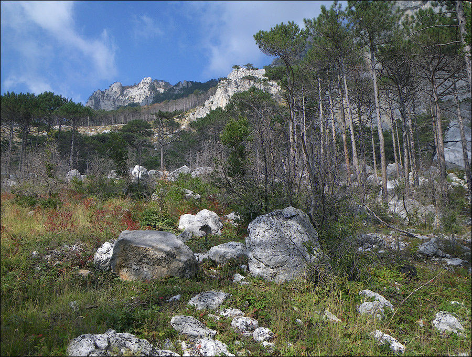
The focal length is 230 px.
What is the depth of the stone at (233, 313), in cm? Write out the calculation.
Opposite edges: (219, 311), (244, 314)
Physical size ~ 40.0 cm
Apparent size = sqrt((244 - 219)**2 + (314 - 311)**2) = 25 px
Depth = focal length * physical size / apparent size = 230 * 40.0 / 25 = 368.0 cm
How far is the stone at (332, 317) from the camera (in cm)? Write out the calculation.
Opposite edges: (324, 310), (340, 322)
Physical size ~ 29.5 cm
Apparent size = sqrt((340 - 324)**2 + (322 - 310)**2) = 20 px
Depth = focal length * physical size / apparent size = 230 * 29.5 / 20 = 339.2 cm
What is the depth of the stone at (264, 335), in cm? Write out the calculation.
Opposite edges: (252, 334), (274, 334)
Physical size ~ 29.5 cm
Apparent size = 274 - 252 = 22 px
Depth = focal length * physical size / apparent size = 230 * 29.5 / 22 = 308.4 cm
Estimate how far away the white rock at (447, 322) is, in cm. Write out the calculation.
Opposite edges: (435, 314), (461, 332)
Physical size ~ 40.0 cm
Apparent size = sqrt((461 - 435)**2 + (332 - 314)**2) = 32 px
Depth = focal length * physical size / apparent size = 230 * 40.0 / 32 = 287.5 cm
